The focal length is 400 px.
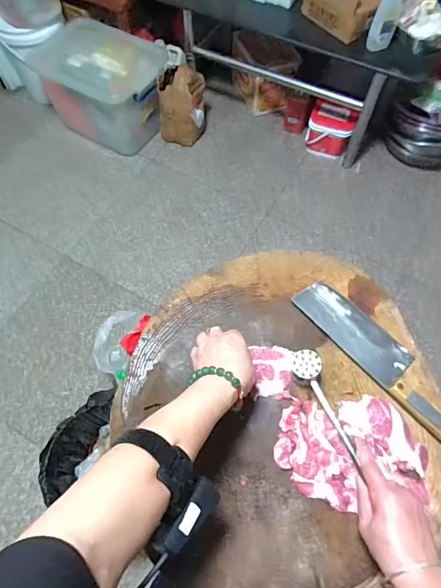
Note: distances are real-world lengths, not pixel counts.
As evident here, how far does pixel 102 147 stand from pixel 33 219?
0.452m

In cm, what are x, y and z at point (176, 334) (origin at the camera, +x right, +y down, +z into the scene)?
(-6.5, 6.1, 59.2)

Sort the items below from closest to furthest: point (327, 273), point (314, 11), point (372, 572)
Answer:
point (372, 572), point (327, 273), point (314, 11)

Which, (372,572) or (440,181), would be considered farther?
(440,181)

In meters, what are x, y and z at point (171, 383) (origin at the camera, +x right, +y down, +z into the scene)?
(-0.070, 0.128, 0.565)

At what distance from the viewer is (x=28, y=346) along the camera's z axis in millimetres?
1384

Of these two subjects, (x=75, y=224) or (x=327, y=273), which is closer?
(x=327, y=273)

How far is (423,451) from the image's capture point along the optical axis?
0.514 metres

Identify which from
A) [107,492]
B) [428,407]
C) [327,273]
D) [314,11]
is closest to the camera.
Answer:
[107,492]

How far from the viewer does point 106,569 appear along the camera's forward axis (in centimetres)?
28.5

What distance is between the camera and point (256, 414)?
54.2 centimetres

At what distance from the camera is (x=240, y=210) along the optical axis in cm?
165.5

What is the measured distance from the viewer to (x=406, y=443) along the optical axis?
50.5cm

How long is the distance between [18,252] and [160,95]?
2.777 ft

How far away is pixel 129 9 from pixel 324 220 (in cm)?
124.9

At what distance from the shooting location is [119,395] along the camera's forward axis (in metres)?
0.561

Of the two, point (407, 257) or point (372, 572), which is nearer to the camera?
point (372, 572)

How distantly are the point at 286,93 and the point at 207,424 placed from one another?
1756 mm

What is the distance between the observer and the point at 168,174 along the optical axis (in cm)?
173.2

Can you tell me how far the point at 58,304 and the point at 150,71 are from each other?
98.4 centimetres

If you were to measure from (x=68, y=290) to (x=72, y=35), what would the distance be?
1.004 metres

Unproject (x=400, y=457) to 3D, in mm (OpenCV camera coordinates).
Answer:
(229, 208, 504)

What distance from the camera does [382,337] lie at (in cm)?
58.5
